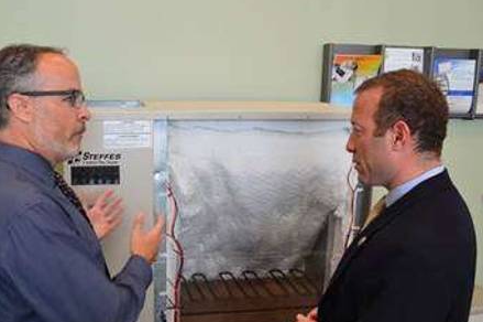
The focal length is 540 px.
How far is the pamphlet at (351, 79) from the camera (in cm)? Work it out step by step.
Opposite edges: (330, 68), (380, 68)
Real span ≈ 20.5 cm
Span in the image = 380 - 330 = 50 px
Distance = focal length × real span / span in the image = 540 × 20.5 / 50 = 221.4 cm
